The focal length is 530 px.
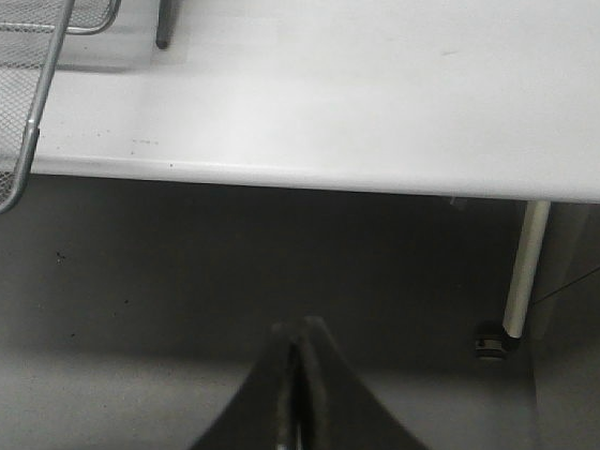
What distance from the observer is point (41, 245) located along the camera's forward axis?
1.153m

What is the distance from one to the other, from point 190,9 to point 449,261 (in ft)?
2.720

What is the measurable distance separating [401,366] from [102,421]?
23.19 inches

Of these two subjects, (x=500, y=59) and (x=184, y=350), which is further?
(x=184, y=350)

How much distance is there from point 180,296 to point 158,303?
0.159 ft

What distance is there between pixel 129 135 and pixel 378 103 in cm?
20.1

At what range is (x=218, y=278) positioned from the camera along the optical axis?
1124 mm

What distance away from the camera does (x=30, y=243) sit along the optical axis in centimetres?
115.5

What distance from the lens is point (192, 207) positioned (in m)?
1.178

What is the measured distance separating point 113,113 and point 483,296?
2.919 feet

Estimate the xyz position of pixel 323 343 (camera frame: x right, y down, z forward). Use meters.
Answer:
(0.004, 0.022, 0.099)

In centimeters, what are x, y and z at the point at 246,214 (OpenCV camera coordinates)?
(-11.8, -2.3, 117.2)

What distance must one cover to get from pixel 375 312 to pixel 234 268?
1.023 feet

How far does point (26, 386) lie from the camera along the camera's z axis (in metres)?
1.046

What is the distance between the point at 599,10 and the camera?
46.8 cm

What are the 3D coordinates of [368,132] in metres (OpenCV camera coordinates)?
(0.054, -0.074, 0.419)

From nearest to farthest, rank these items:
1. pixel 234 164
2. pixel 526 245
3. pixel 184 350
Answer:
pixel 234 164, pixel 526 245, pixel 184 350

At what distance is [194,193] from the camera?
116.0cm

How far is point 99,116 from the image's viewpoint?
16.55 inches

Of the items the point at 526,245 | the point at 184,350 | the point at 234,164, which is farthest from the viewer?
the point at 184,350

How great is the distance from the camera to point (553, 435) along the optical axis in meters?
0.871

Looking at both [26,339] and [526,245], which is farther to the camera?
[26,339]

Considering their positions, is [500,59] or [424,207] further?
[424,207]
